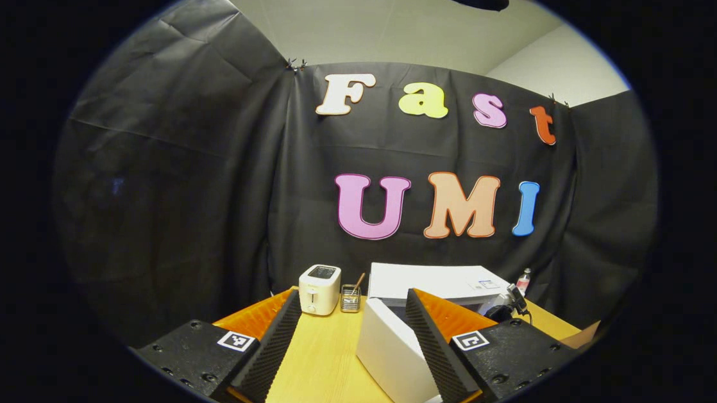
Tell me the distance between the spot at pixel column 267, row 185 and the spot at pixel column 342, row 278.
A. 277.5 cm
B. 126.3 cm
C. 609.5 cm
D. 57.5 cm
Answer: D. 57.5 cm
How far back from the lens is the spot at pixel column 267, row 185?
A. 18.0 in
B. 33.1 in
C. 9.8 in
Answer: B. 33.1 in
